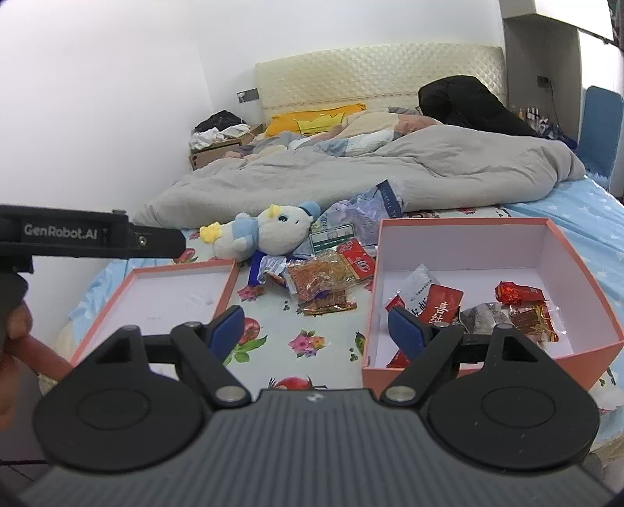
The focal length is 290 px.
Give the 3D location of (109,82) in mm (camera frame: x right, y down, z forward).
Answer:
(-1080, -828, 1045)

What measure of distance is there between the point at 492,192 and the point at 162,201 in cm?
99.3

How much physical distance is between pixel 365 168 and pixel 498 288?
54.3 cm

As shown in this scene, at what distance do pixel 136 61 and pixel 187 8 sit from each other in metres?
0.843

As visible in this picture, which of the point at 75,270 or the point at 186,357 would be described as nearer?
the point at 186,357

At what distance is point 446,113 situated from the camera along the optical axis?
1.126 metres

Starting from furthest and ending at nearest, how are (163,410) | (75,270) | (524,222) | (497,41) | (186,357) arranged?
(497,41) > (75,270) > (524,222) > (186,357) > (163,410)

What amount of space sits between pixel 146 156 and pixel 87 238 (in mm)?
1673

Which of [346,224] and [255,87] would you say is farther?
[255,87]

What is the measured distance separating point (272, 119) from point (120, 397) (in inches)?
84.26

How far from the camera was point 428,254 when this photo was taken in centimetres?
51.1

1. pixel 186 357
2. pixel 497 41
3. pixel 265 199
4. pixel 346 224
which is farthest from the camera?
pixel 497 41

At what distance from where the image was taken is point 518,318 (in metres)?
0.369

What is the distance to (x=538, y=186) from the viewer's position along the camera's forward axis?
63.9 centimetres

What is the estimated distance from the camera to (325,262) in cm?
56.7

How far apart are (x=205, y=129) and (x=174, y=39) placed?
76.3cm

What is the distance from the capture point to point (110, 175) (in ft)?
3.797

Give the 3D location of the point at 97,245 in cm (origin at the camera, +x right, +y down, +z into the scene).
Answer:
(-9.4, 0.2, 9.8)

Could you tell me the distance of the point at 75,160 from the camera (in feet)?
3.026

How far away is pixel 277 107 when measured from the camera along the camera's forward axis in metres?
1.923

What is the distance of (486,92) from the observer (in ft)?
3.185

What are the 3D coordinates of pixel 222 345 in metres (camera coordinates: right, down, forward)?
(-0.036, 0.040, 0.101)

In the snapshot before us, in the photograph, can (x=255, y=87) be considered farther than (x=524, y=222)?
Yes
